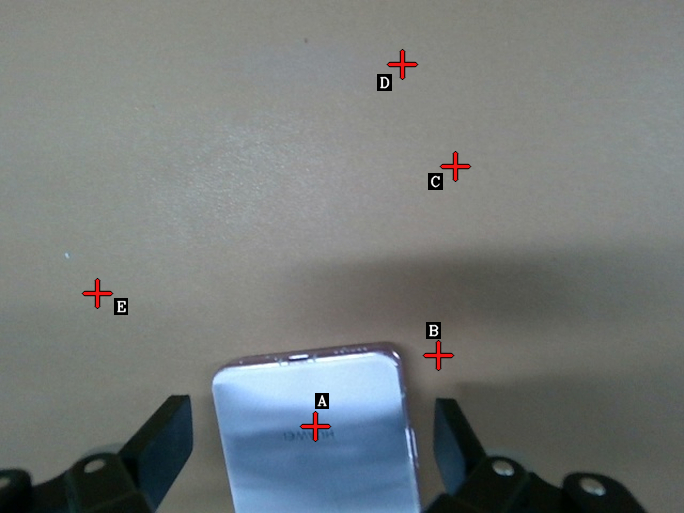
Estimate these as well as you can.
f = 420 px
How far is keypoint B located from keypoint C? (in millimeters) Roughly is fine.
about 76 mm
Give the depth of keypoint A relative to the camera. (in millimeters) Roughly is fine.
about 161 mm
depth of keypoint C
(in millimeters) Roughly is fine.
about 163 mm
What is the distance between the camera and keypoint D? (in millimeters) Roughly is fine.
about 162 mm
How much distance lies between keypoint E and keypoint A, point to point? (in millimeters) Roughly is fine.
about 113 mm
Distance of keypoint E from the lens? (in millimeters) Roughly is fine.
about 182 mm
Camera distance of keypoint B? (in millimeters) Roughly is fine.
about 168 mm
